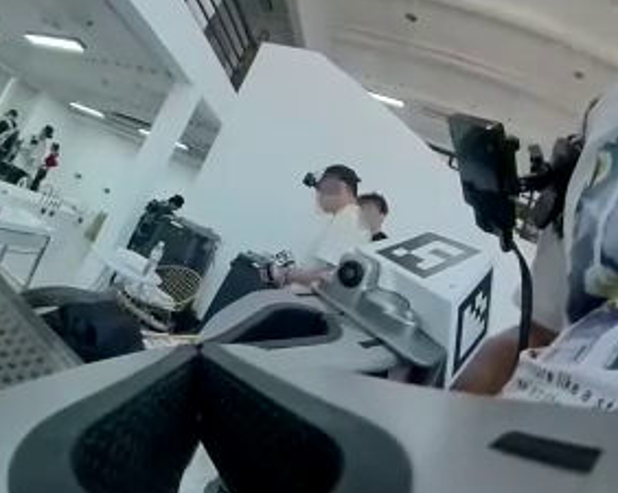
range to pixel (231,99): 3782 mm.
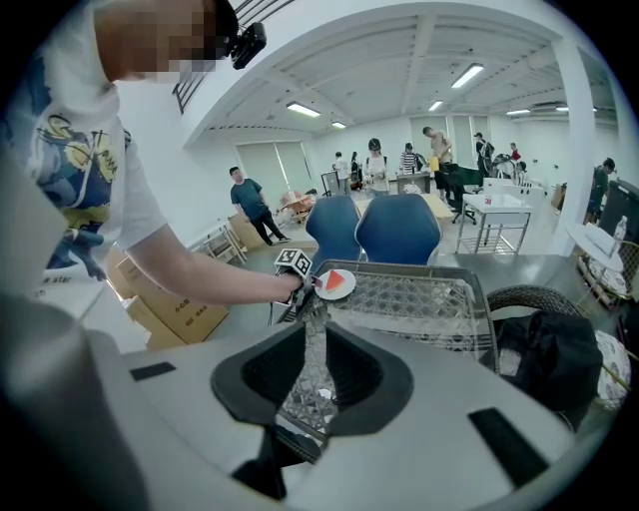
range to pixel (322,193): 6168 mm.
